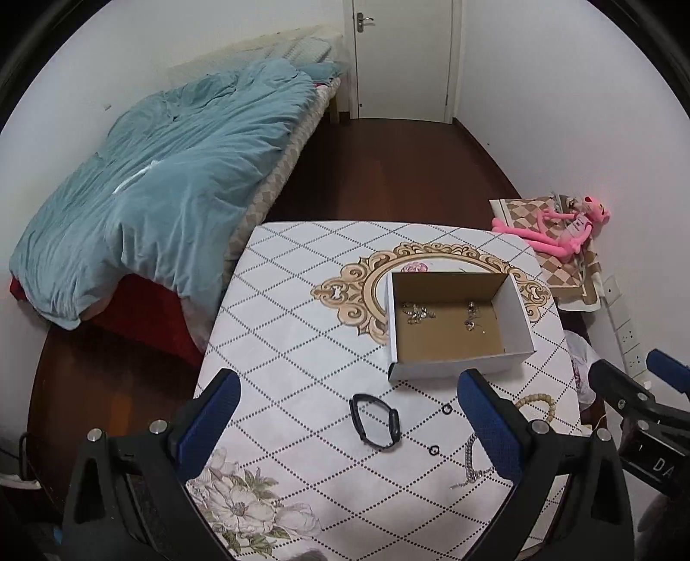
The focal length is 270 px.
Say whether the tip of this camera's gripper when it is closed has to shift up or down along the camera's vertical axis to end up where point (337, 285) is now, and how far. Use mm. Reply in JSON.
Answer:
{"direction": "up", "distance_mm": 47}

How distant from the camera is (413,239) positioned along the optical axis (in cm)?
45.7

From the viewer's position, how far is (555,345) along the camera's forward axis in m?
0.319

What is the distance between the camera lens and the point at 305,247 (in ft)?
1.500

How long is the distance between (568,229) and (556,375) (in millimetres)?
679

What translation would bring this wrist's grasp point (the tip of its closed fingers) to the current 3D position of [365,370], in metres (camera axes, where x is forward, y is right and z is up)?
(0.197, 0.024, -0.064)

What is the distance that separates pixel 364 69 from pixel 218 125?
1752 millimetres

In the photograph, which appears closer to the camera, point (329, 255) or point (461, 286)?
point (461, 286)

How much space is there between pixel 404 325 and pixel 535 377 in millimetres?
216

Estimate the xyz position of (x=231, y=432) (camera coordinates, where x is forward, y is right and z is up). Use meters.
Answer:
(0.282, -0.148, -0.177)

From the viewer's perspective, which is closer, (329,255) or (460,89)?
(329,255)

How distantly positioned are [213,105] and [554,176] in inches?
68.46

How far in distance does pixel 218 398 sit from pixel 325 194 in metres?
1.332

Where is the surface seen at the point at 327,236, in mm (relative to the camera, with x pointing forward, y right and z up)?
(471, -37, 103)

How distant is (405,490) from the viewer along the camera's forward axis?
0.778ft

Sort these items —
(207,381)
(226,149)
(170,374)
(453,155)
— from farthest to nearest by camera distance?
(453,155)
(170,374)
(226,149)
(207,381)

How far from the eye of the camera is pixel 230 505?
0.223m

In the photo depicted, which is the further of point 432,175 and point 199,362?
point 432,175

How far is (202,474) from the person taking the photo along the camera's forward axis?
24.5cm

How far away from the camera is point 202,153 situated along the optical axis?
41.8 centimetres

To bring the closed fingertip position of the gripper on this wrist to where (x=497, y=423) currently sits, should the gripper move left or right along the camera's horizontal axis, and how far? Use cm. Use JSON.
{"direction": "right", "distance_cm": 5.1}

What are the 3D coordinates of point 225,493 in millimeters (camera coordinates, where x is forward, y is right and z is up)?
(234, -151, -248)

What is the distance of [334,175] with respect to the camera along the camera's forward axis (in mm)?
1408

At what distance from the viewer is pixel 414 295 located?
36.3cm

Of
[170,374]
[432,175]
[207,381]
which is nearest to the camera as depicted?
[207,381]

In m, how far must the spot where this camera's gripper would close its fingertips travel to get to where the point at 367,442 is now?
0.199

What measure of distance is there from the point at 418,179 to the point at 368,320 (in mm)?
1259
